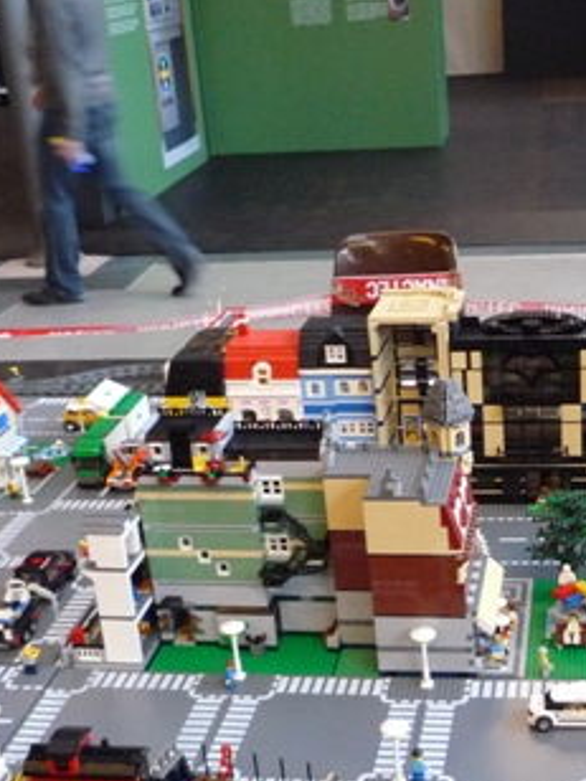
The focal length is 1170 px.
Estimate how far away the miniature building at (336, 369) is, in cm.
205.8
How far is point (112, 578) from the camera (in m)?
1.59
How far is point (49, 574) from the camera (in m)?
1.84
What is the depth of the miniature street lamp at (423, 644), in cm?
152.3
